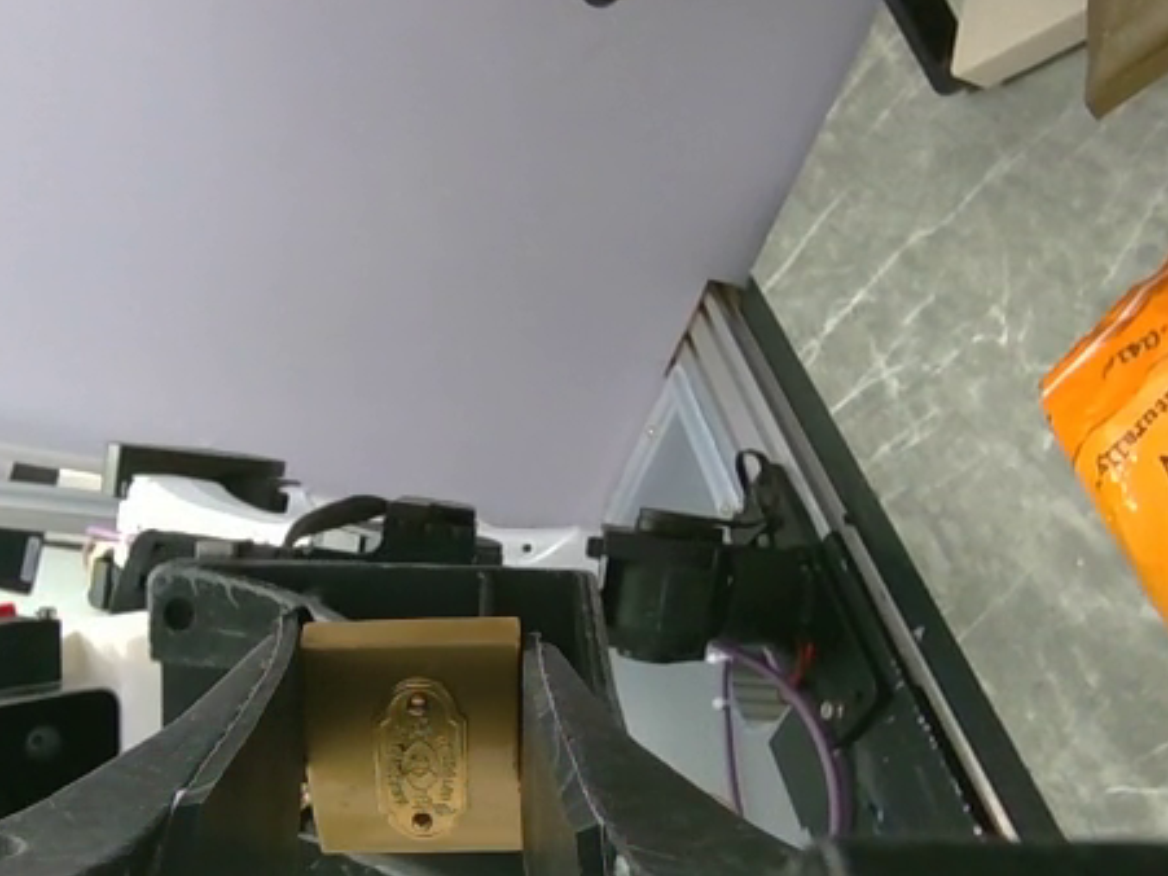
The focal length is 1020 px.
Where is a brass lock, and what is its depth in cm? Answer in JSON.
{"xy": [413, 701], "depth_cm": 14.5}
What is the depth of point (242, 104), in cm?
69.8
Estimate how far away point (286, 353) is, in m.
0.845
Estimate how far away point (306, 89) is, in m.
0.692
